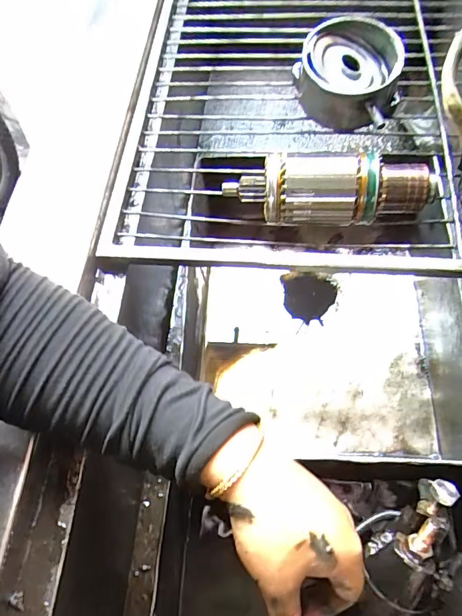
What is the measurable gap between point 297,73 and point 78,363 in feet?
1.15

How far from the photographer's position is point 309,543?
0.832 ft

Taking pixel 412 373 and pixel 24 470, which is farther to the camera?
pixel 412 373

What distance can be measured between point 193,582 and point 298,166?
46.4 cm

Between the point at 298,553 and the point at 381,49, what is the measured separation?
44.0 cm

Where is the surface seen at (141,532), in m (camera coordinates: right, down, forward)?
(-0.092, 0.232, 0.452)

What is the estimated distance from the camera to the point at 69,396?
25.6 cm

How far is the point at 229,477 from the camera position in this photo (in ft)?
0.83

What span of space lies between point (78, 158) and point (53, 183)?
0.18 meters

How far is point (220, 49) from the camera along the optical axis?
0.49 m

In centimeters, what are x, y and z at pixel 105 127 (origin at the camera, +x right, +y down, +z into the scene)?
(-39.9, -57.6, 139.5)

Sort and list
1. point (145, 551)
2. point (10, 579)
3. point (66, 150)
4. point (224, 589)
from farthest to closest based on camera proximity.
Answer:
point (66, 150), point (224, 589), point (145, 551), point (10, 579)

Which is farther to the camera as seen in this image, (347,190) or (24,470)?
(347,190)

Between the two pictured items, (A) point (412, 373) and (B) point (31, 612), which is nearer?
(B) point (31, 612)

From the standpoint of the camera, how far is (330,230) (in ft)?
1.25

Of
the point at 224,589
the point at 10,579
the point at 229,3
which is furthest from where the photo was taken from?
the point at 229,3

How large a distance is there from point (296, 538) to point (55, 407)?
159 mm

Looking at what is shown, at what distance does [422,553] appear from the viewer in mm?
288

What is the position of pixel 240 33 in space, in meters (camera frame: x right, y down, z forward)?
(0.010, -0.319, 0.507)

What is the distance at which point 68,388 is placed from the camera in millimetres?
255

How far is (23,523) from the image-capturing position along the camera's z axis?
29.1 cm

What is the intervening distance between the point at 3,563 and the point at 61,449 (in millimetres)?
74

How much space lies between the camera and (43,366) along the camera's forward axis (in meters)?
0.25
